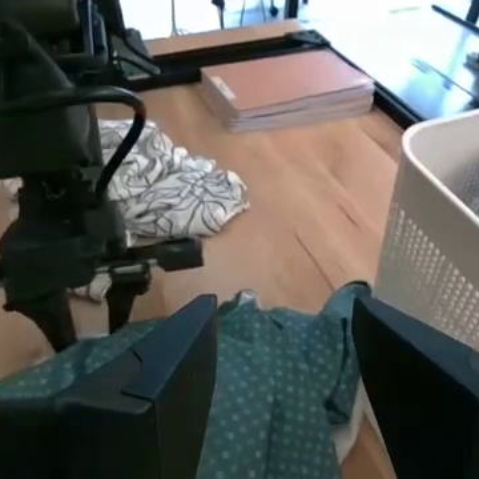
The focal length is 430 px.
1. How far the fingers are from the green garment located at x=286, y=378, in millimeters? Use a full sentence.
The green garment located at x=286, y=378 lies roughly 173 mm from the fingertips.
